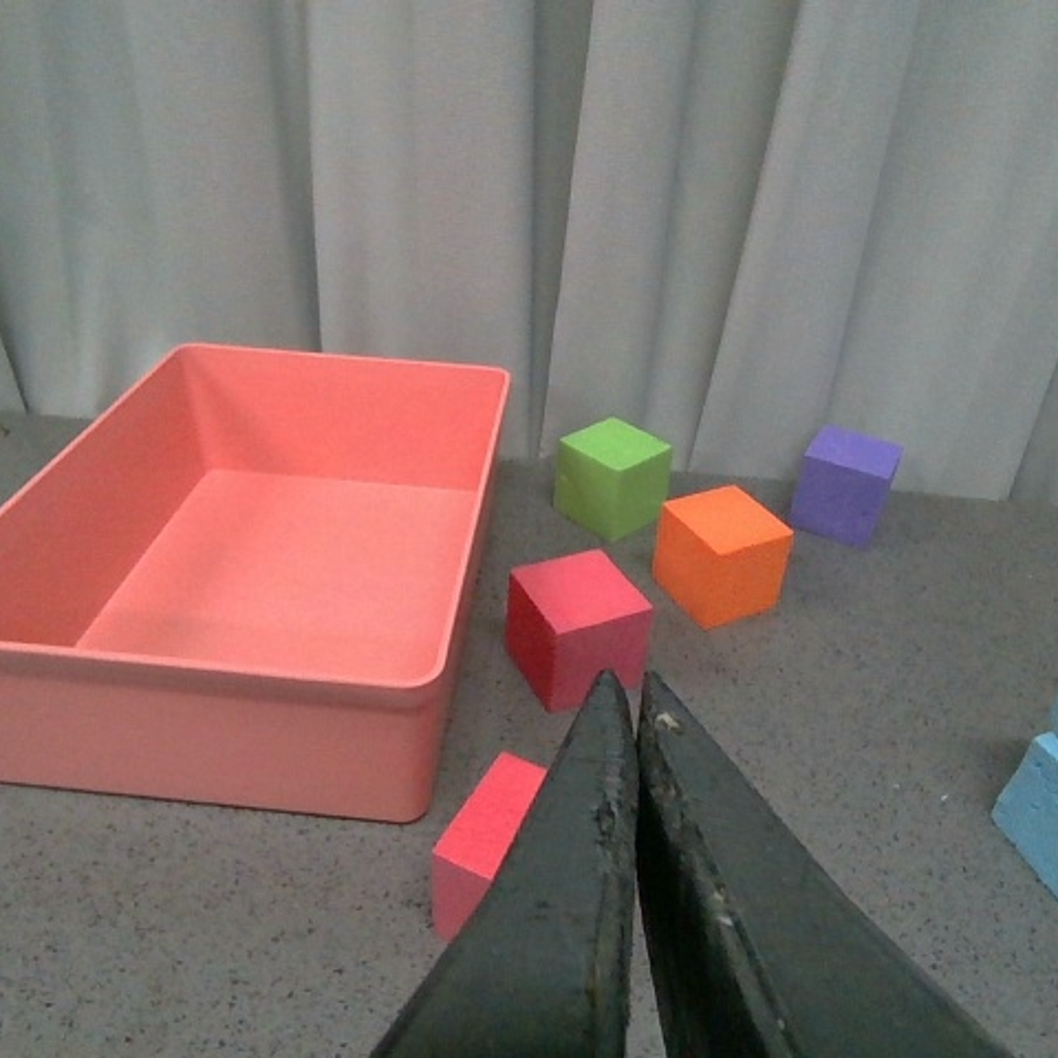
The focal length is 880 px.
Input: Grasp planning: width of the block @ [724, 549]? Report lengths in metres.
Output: About 0.094 m
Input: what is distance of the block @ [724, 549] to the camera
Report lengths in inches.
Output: About 20.8 in
